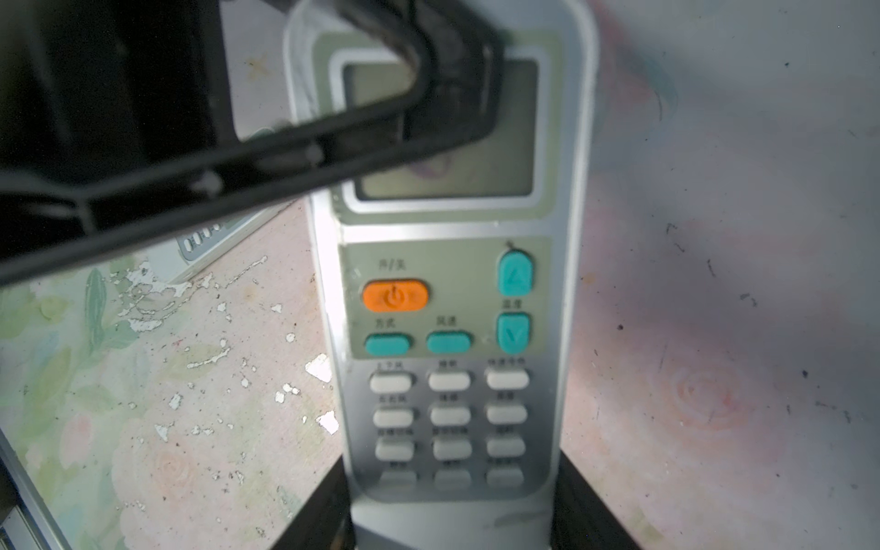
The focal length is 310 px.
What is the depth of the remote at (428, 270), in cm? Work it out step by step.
True size ~ 5.3 cm
Edge pixels: (316, 260), (575, 284)
Apparent size = sqrt((575 - 316)**2 + (284 - 260)**2) = 260 px
Depth = focal length * true size / apparent size = 310 * 5.3 / 260 = 6.3 cm
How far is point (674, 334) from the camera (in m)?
0.184
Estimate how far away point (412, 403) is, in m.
0.070
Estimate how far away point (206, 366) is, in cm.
24.0
